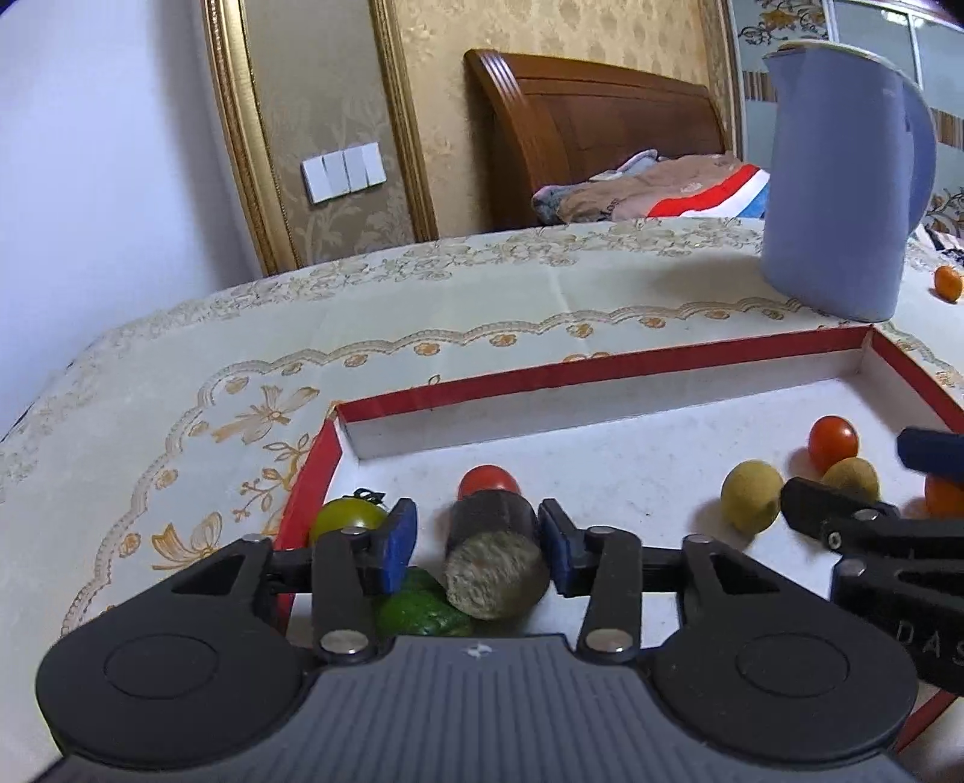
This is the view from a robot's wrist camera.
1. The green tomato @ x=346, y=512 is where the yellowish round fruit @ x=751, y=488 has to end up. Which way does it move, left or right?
Left.
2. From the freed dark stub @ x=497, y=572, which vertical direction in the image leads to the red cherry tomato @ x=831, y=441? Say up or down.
Up.
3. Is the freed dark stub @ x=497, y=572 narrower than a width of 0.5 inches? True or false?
False.
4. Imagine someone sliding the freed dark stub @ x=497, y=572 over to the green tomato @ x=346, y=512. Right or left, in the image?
Left.
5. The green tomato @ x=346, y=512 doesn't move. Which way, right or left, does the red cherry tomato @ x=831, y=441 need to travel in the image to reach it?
Left.
